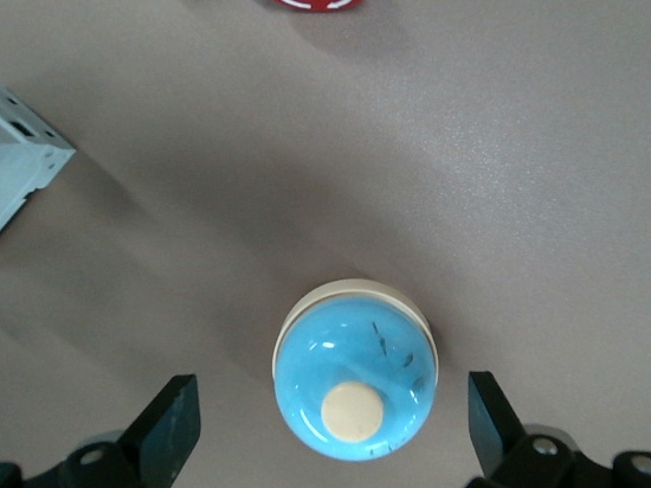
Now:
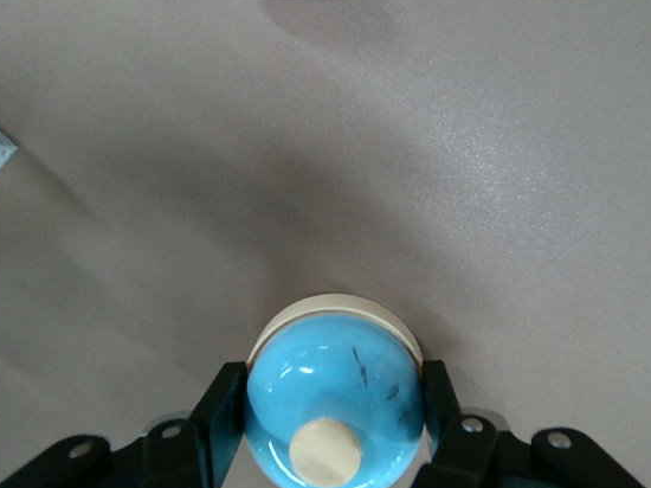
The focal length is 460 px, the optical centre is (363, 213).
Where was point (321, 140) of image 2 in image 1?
[344, 140]
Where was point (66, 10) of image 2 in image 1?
[119, 28]
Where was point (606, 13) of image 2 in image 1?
[596, 25]
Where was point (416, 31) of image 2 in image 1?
[427, 43]
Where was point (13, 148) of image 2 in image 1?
[72, 151]
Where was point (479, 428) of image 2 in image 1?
on the gripper
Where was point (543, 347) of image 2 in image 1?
[544, 322]
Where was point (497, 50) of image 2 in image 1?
[500, 58]
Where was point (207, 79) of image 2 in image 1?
[243, 88]
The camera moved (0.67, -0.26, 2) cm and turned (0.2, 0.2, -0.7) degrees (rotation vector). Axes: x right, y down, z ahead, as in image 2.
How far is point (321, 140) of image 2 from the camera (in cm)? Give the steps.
Match in image 1: (344, 140)
Lens distortion: small
With the camera's turn undone = (344, 140) rotated by (-0.2, -0.2, 0.7) degrees = (343, 141)
Shift in x = 343 - 321 = 22 px
Pixels from centre = 343 - 363 = -20 px
Depth = (focal length × move right - pixels from centre × move ahead) / shift = (460 × 0.67 - (-20) × 2) / 22 = (308.2 - (-40)) / 22 = 348.2 / 22 = 15.8 cm
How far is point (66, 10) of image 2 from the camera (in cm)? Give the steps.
Match in image 1: (119, 28)
Lens distortion: small
With the camera's turn undone = (119, 28) rotated by (-0.2, -0.2, 0.7) degrees = (120, 27)
Shift in x = 120 - 66 = 54 px
Pixels from centre = 120 - 363 = -243 px
Depth = (focal length × move right - pixels from centre × move ahead) / shift = (460 × 0.67 - (-243) × 2) / 54 = (308.2 - (-486)) / 54 = 794.2 / 54 = 14.7 cm
